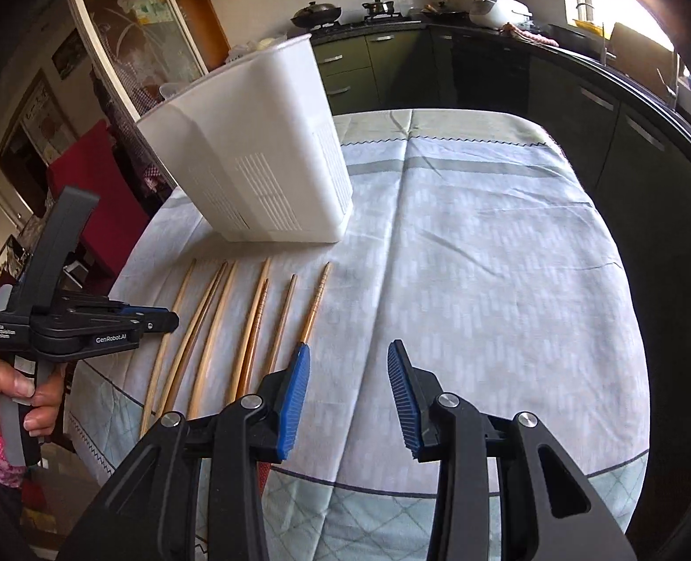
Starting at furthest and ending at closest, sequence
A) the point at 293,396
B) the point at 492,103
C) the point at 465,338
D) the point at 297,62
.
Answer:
the point at 492,103, the point at 465,338, the point at 297,62, the point at 293,396

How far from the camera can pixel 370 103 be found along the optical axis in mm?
1476

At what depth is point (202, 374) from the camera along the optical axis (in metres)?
0.183

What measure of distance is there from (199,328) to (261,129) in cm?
17.0

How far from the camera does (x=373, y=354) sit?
6.58 inches

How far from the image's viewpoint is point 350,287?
7.85 inches

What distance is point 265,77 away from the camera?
107 millimetres

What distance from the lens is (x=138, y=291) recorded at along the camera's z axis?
0.888 ft

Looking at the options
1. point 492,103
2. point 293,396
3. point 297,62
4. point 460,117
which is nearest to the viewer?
point 293,396

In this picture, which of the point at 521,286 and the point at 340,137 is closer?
the point at 521,286

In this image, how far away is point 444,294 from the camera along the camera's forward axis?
0.177m

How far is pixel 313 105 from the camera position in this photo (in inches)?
5.58

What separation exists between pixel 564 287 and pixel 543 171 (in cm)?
15.4

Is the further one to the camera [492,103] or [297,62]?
[492,103]

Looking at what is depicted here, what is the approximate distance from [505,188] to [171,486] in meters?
0.301

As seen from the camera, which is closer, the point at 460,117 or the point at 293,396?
the point at 293,396

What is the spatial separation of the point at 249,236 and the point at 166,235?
7.01 inches

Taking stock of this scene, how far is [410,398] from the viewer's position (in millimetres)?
82

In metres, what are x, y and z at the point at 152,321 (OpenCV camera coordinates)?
(-0.163, 0.034, 0.186)

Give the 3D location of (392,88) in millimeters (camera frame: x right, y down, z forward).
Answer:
(298, -1216, 1391)

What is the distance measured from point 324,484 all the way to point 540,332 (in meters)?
0.167

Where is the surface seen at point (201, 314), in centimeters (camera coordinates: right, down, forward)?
(-12.9, 3.0, 21.8)

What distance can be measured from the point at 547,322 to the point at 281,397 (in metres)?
0.171
